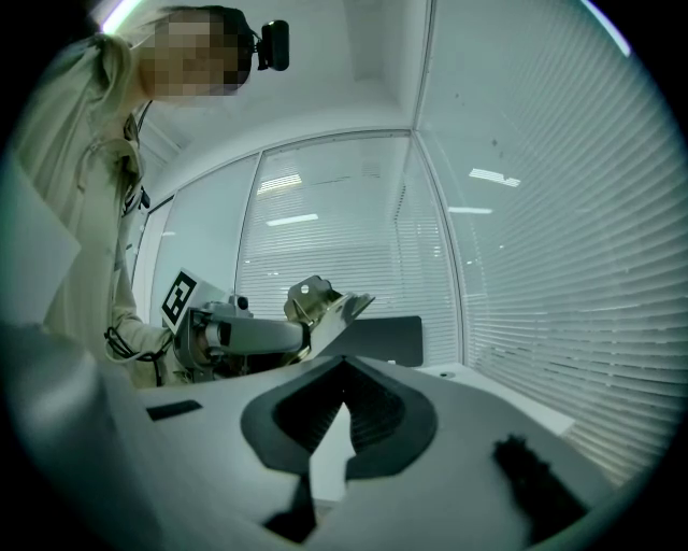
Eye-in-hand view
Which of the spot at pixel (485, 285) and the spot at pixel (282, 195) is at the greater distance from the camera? The spot at pixel (282, 195).
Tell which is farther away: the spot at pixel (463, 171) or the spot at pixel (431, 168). The spot at pixel (431, 168).
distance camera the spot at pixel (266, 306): 33.3 inches.
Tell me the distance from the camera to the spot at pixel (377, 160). 39.1 inches.
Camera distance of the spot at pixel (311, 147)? 43.2 inches.
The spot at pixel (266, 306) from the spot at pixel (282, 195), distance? 28.9 inches.
